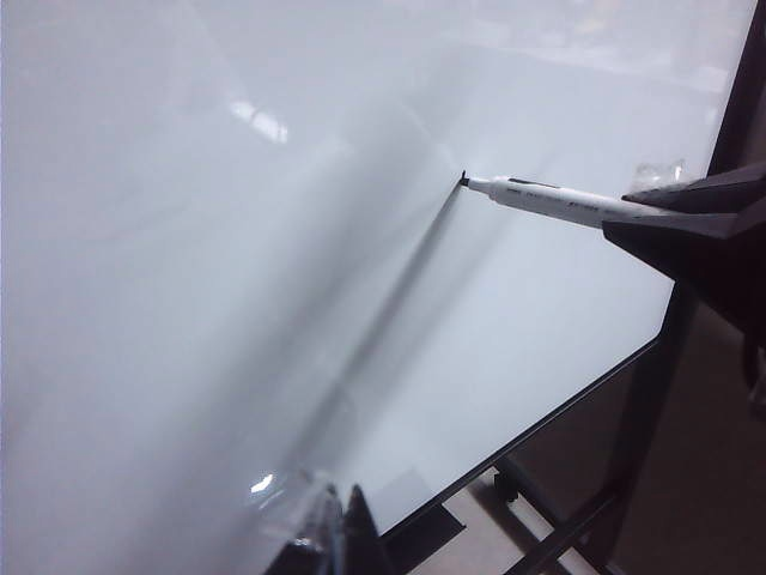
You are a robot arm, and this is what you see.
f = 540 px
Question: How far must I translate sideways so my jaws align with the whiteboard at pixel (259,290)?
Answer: Maybe 5.7cm to the left.

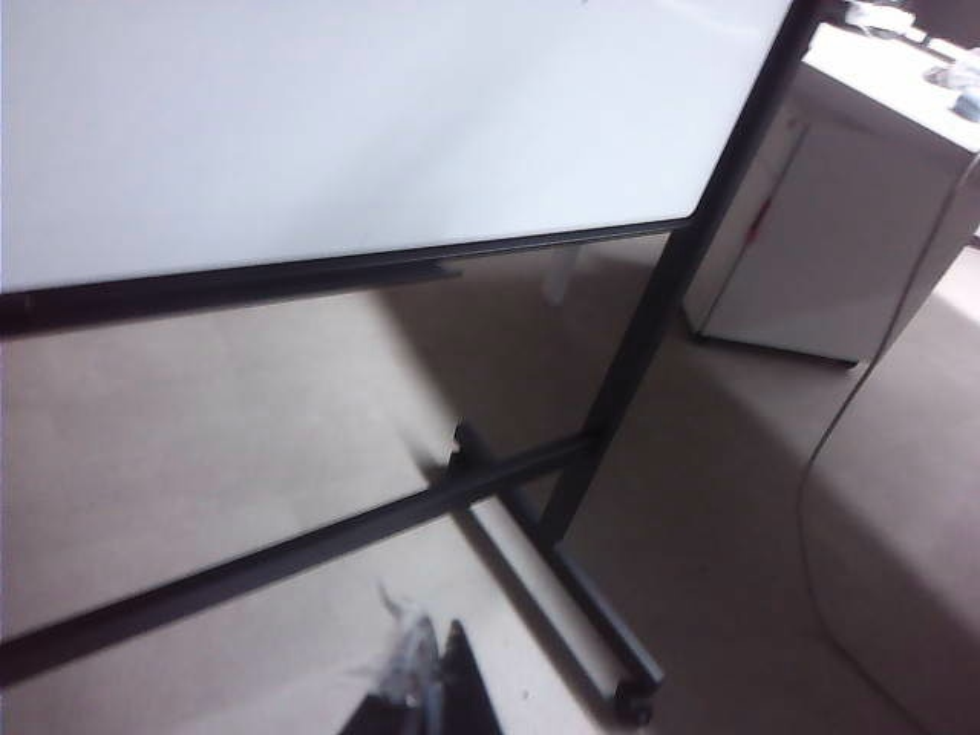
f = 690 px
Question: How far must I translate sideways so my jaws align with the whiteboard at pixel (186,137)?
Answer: Maybe 17.0cm to the left.

